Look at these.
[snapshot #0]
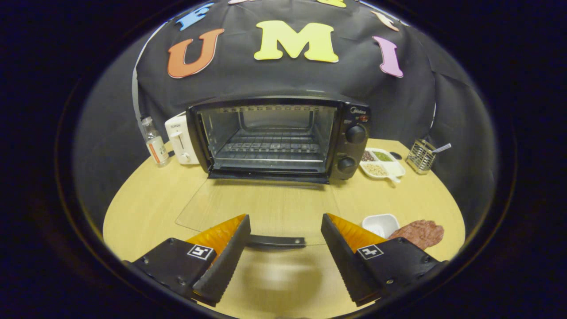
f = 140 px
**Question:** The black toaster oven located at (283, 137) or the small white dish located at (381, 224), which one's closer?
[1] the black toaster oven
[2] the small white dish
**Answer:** [2]

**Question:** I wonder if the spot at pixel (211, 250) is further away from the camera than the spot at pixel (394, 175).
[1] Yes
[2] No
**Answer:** [2]

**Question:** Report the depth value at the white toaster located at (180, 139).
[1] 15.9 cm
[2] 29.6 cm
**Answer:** [2]

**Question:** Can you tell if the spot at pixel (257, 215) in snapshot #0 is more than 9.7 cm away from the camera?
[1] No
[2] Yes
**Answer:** [2]

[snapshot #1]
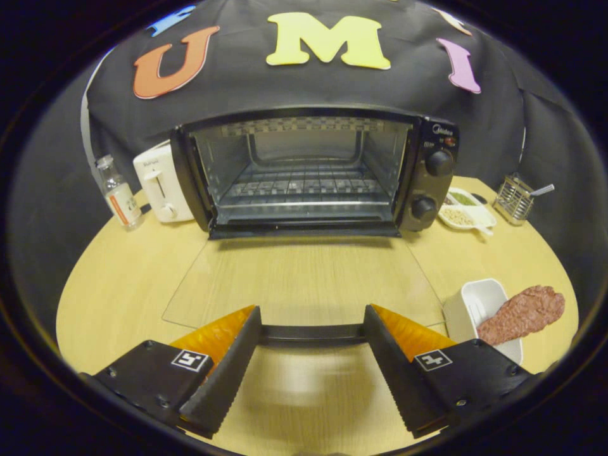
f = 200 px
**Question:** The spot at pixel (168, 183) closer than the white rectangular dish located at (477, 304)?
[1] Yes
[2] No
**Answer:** [2]

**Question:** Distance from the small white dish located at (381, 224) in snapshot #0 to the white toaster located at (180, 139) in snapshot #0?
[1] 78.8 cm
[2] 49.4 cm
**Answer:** [2]

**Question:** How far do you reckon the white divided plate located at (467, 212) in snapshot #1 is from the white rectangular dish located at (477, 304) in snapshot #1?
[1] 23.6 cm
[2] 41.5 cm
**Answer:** [1]

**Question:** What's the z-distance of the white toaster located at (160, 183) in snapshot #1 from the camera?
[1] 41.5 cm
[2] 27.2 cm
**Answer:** [2]

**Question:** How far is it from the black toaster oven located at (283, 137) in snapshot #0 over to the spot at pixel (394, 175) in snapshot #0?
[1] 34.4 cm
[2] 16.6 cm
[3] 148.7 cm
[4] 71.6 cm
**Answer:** [1]

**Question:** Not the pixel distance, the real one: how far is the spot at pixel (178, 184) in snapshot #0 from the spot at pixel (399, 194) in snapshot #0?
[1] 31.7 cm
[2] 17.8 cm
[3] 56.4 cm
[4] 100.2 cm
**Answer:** [3]

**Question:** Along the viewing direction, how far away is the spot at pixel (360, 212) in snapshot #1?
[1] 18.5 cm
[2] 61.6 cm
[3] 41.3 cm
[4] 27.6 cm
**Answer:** [4]

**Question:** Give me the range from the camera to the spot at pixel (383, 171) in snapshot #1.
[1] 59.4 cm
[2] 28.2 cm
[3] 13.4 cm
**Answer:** [2]

